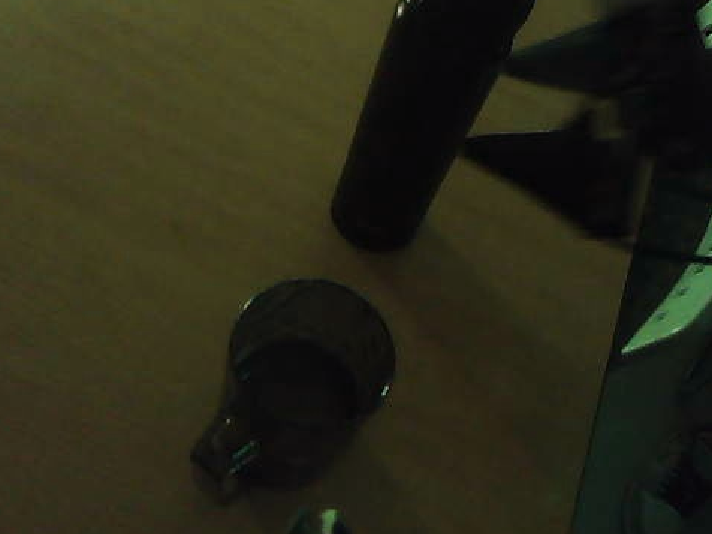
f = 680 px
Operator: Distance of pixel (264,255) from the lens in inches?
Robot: Around 18.0 in.
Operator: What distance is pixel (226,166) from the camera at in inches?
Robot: Around 19.3 in.
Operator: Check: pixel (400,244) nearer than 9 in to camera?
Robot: No.
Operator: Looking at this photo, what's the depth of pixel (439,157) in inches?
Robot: Around 15.7 in.
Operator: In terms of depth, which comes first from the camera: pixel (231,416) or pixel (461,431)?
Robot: Pixel (231,416).
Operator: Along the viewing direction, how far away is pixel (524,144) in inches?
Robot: Around 14.9 in.
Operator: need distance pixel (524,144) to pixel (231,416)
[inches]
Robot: Around 8.5 in.
